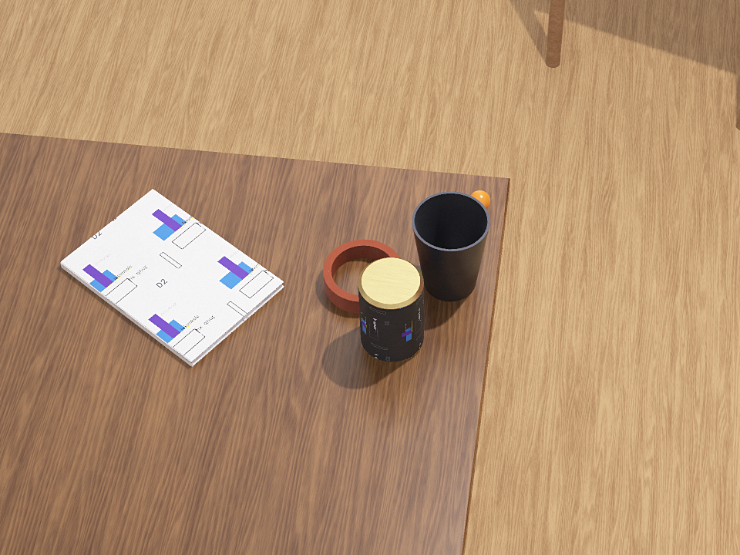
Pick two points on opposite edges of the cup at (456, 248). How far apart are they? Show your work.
Physical size ~ 12.8 cm
Endpoints: (445, 192), (466, 296)
Apparent size = sqrt((466 - 445)**2 + (296 - 192)**2) = 106 px
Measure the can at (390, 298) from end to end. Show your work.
Physical size ~ 12.5 cm
Endpoints: (390, 257), (390, 361)
Apparent size = 361 - 257 = 104 px
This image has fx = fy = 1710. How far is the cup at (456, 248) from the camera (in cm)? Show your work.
Depth = focal length * physical size / apparent size = 1710 * 12.8 / 106 = 206.5 cm
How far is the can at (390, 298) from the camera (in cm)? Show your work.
Depth = focal length * physical size / apparent size = 1710 * 12.5 / 104 = 205.5 cm
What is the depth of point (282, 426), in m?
1.937
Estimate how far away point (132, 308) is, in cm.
203.4
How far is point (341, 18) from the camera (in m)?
3.356
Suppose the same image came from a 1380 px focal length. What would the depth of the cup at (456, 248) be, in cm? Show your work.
Depth = focal length * physical size / apparent size = 1380 * 12.8 / 106 = 166.6 cm
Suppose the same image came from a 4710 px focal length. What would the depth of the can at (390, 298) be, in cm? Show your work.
Depth = focal length * physical size / apparent size = 4710 * 12.5 / 104 = 566.1 cm
